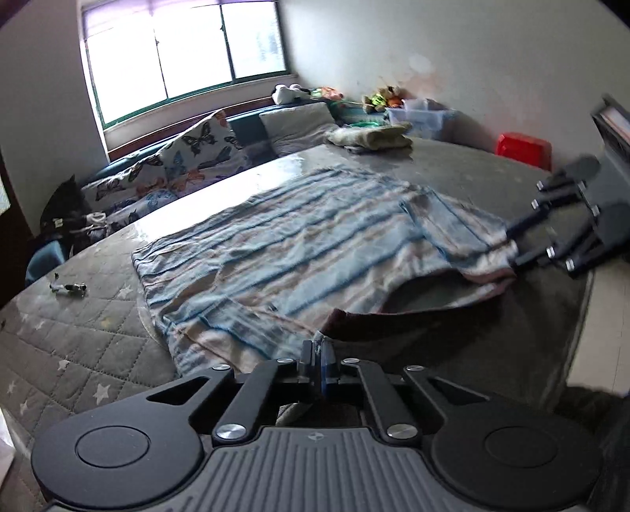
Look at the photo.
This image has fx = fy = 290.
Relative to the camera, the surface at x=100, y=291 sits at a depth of 0.3 m.
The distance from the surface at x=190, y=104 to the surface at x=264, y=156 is 1.1 m.
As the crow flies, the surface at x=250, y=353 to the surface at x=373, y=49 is 2.6 m.
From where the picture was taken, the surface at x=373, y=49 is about 1.8 m away.
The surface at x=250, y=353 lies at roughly 0.2 m from the camera.
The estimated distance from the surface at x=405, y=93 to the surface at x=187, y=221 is 2.1 m.
